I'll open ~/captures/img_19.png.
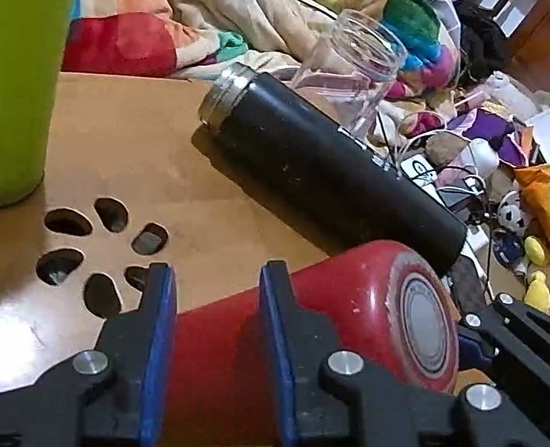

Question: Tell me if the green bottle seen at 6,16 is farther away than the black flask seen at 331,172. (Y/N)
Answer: N

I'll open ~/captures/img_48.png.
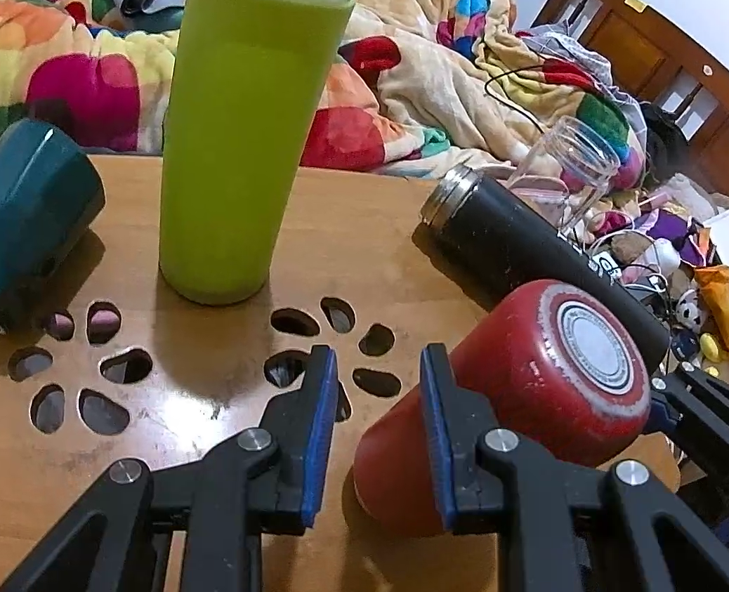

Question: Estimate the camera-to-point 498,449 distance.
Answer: That's 0.079 metres.

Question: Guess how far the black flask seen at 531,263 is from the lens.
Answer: The depth is 0.275 metres.

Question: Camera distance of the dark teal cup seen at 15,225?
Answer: It's 0.142 metres away.

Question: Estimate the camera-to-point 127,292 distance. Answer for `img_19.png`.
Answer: It's roughly 0.232 metres from the lens.

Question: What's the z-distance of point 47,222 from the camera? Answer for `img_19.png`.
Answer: Point 47,222 sits about 0.235 metres away.

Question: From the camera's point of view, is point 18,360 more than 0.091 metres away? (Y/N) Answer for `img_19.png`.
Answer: Y

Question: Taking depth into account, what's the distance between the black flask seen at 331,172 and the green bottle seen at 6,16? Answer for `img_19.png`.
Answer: Roughly 0.219 metres in a straight line.

